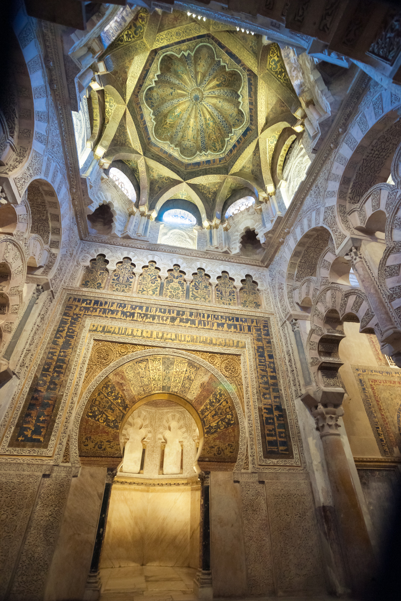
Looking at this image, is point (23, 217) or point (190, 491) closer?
point (23, 217)

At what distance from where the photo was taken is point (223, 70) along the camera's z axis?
25.8ft

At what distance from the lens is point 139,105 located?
798 cm

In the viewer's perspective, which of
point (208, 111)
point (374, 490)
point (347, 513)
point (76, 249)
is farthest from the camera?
point (208, 111)

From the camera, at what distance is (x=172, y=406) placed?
8680 mm

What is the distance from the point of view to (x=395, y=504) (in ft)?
16.9

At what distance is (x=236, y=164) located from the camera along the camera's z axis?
8852 mm

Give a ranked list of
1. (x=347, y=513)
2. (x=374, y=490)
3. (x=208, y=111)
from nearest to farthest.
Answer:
(x=347, y=513) < (x=374, y=490) < (x=208, y=111)

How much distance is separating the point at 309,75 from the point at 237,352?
5542 millimetres

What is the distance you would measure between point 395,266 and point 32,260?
599 cm

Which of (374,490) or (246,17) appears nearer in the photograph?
(246,17)

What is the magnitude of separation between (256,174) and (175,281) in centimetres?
409

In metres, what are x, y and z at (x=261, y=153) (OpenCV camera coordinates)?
(1.68, -4.01, 8.13)

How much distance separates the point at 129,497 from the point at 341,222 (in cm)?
795

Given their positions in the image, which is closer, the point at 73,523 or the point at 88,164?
the point at 73,523

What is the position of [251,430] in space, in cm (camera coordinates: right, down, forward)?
(95, 241, 551)

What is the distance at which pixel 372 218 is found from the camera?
479cm

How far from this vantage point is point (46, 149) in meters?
4.83

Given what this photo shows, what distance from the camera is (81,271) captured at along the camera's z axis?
22.5 feet

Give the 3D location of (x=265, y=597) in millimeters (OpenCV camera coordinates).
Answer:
(920, 4201, 4199)

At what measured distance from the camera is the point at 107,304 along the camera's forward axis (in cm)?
651

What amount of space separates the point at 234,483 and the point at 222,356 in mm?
2293

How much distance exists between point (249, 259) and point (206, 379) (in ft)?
11.9
